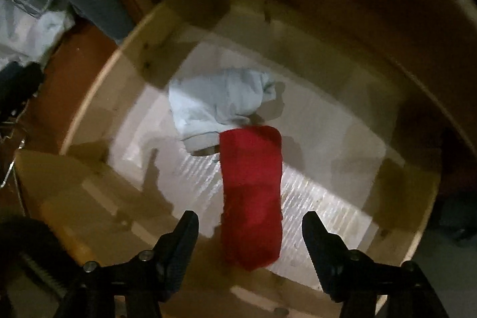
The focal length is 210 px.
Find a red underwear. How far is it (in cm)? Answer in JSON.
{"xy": [251, 195], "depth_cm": 16.3}
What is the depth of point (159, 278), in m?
0.07
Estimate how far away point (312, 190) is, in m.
0.21
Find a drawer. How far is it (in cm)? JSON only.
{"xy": [94, 135], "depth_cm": 17.8}
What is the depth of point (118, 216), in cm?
14.0
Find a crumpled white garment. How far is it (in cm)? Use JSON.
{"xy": [217, 101], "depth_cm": 17.7}
